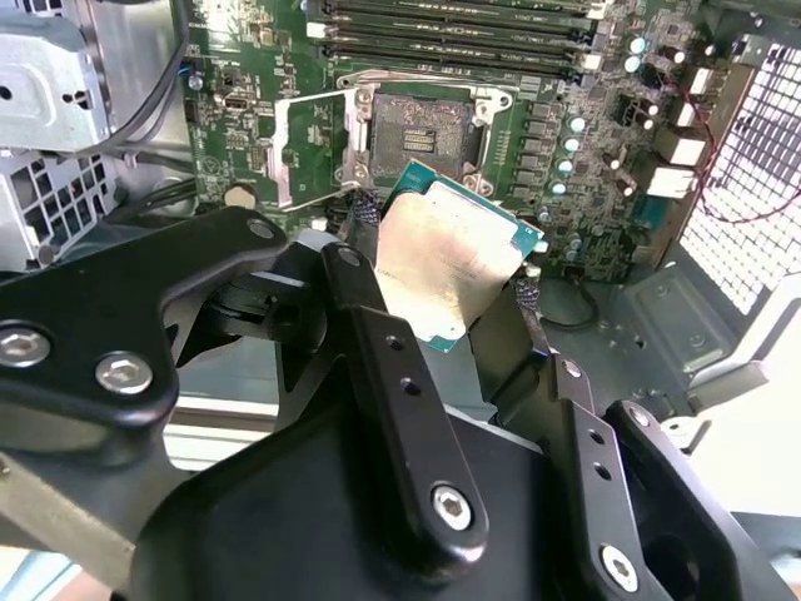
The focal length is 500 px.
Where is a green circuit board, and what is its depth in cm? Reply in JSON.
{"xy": [263, 55], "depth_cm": 28.0}
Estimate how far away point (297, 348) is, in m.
0.11
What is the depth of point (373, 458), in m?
0.07
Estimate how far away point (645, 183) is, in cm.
29.7
